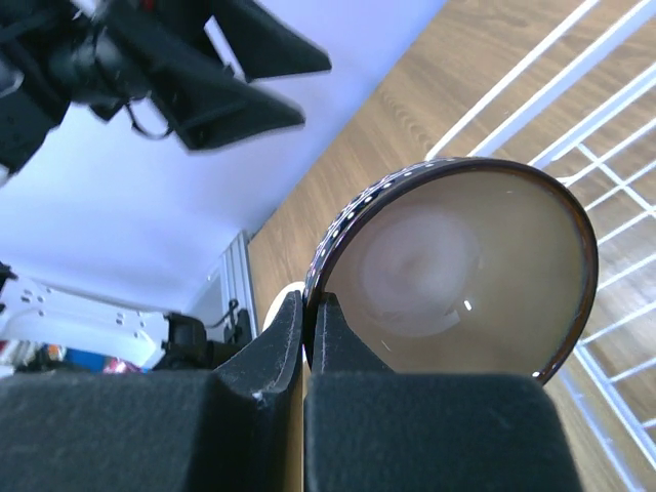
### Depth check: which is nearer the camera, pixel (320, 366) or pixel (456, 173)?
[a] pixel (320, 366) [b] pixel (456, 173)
a

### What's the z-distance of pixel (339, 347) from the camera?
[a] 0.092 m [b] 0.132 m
a

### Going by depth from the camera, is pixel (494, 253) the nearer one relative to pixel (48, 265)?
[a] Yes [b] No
a

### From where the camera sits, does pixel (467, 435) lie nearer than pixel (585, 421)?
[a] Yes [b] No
a

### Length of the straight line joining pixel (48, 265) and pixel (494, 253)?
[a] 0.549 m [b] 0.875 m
b

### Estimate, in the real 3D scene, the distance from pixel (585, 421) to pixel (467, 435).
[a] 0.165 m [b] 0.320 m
b

